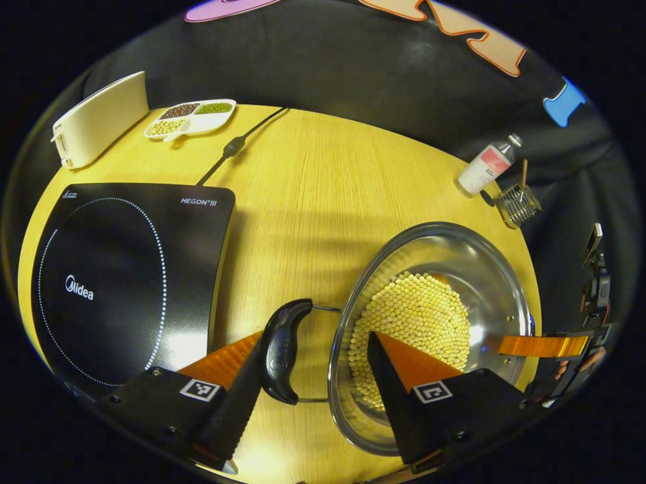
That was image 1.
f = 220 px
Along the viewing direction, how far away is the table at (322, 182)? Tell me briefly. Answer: Around 26.8 centimeters.
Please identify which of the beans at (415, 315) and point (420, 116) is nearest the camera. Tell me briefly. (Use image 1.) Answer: The beans at (415, 315) is closer to the camera.
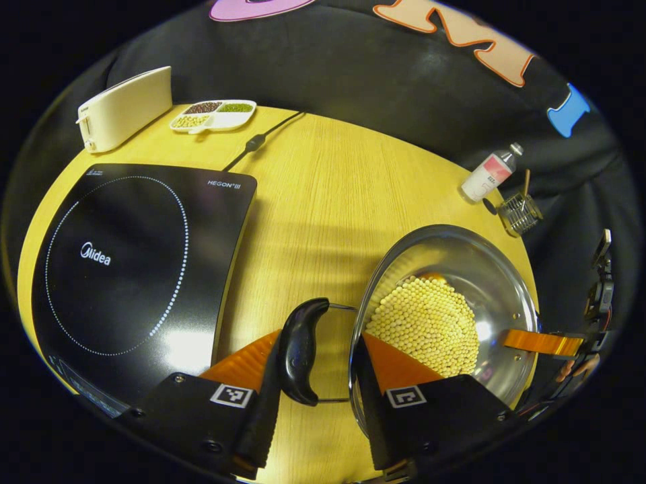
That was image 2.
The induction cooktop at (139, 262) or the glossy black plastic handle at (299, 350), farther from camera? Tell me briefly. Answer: The induction cooktop is more distant.
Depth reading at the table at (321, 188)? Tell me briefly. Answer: 27.5 centimeters or so.
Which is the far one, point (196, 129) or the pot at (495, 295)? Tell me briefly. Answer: My answer is point (196, 129).
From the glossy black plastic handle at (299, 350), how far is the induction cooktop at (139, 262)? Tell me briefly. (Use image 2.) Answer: approx 14.2 centimeters
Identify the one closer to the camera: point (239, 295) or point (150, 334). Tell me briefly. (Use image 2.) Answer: Point (150, 334) is nearer.
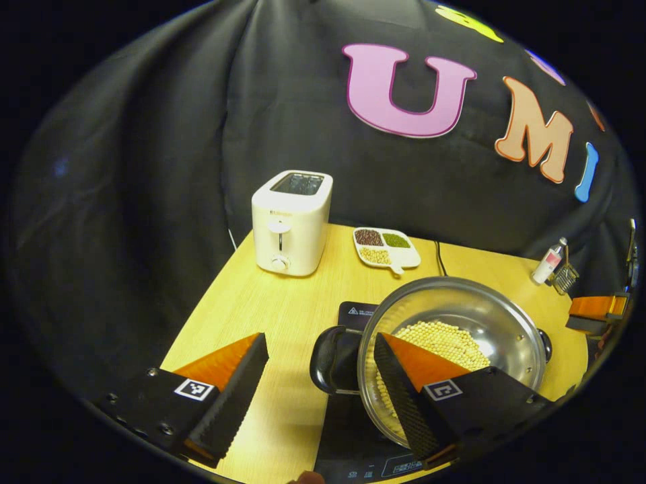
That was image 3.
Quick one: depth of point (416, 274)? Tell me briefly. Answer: Around 43.0 centimeters.
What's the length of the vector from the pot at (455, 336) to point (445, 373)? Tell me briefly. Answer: Around 17.1 centimeters, point to point.
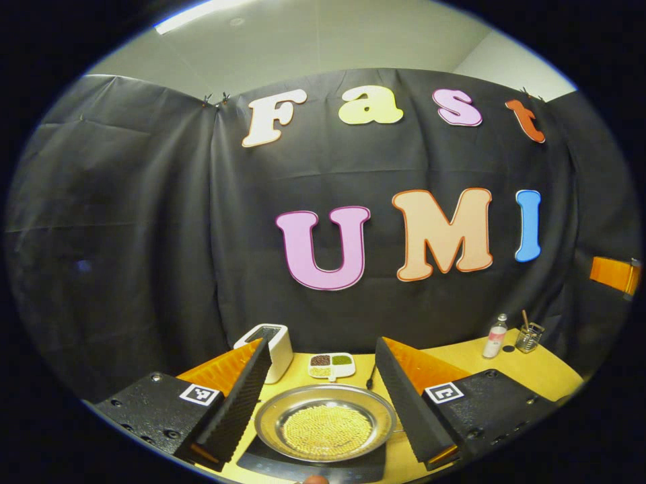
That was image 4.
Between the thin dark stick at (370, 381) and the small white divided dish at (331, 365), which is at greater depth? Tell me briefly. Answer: The small white divided dish is deeper.
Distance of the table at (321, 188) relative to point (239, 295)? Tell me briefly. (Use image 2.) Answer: approx 18.1 centimeters
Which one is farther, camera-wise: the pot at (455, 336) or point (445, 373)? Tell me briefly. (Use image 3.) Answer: The pot at (455, 336) is the more distant one.
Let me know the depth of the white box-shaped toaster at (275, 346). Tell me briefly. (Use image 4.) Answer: Roughly 54.4 centimeters.
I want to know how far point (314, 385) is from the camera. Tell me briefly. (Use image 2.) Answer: Roughly 15.5 centimeters from the viewpoint.
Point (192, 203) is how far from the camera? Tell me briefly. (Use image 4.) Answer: The camera is 69.6 centimeters from point (192, 203).
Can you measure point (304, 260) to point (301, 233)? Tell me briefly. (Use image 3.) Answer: Just about 6.0 centimeters.
